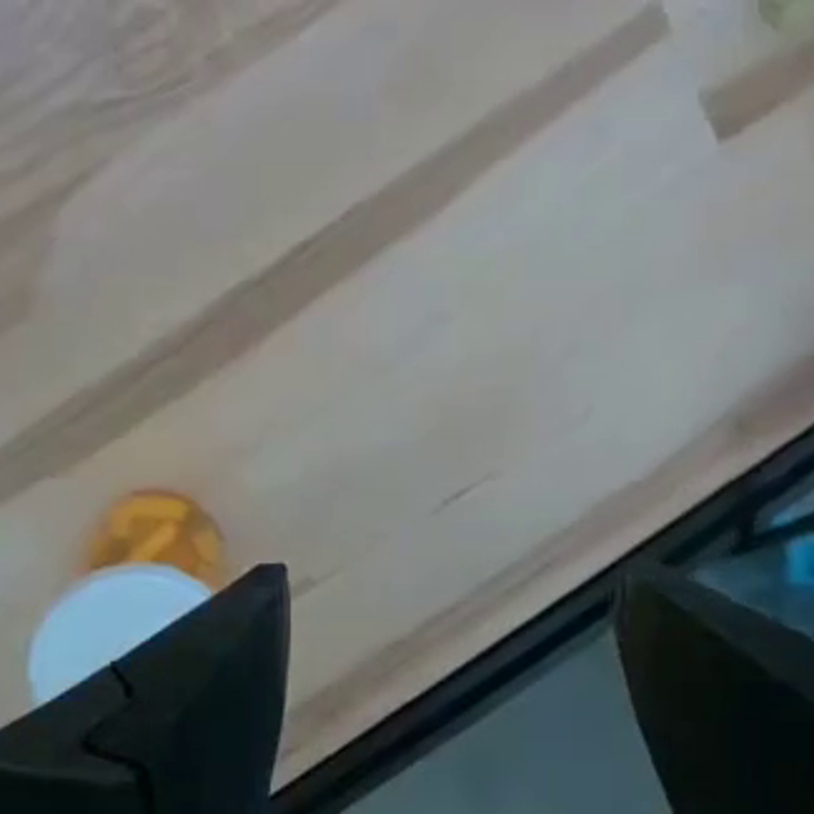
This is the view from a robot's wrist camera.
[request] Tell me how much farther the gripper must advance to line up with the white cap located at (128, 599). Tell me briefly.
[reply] Looks like 0.055m.
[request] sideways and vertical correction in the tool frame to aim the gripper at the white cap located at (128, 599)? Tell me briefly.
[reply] Go 0.063m to the left and 0.032m down.
